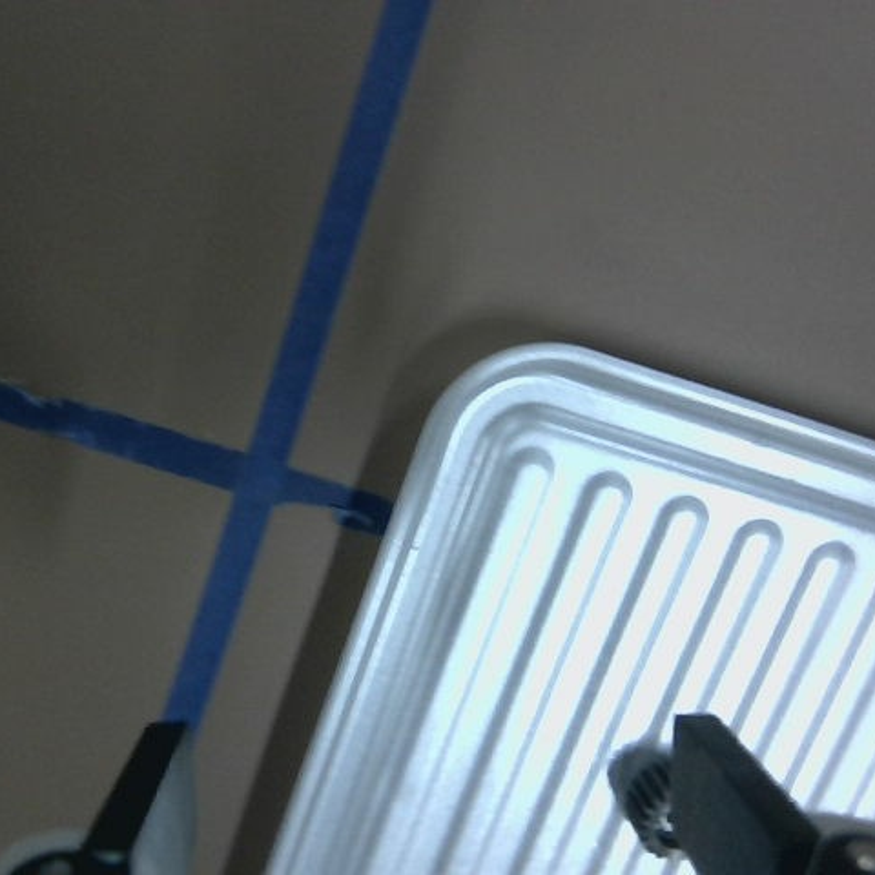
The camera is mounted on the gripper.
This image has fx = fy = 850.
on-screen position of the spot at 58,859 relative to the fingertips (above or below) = below
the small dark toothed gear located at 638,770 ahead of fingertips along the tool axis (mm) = 56
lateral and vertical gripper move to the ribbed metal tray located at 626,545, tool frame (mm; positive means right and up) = [52, 26]
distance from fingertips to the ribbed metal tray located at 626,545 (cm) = 7.7
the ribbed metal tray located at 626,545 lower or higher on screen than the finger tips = higher
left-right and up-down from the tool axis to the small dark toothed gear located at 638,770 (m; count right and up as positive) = [0.059, -0.035]
